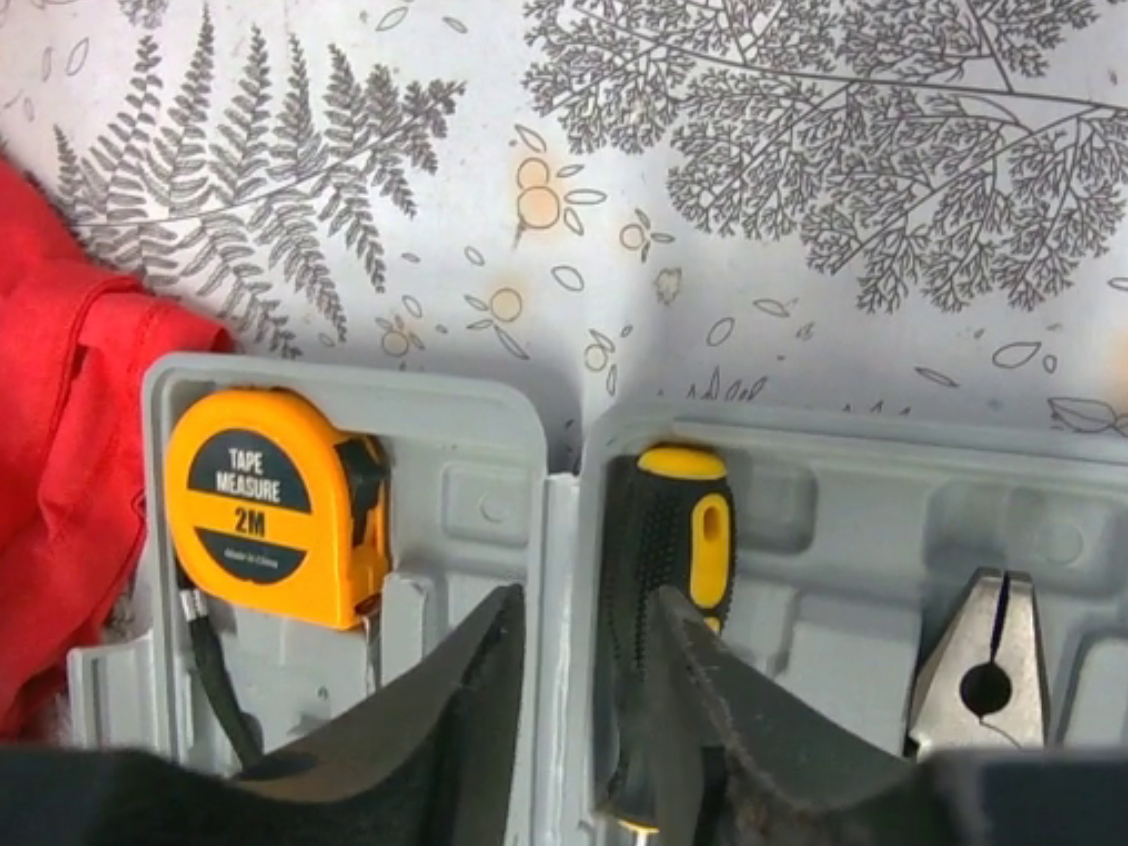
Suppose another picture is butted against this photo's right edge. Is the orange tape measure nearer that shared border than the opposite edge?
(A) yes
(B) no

B

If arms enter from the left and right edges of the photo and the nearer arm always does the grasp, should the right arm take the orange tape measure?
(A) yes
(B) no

B

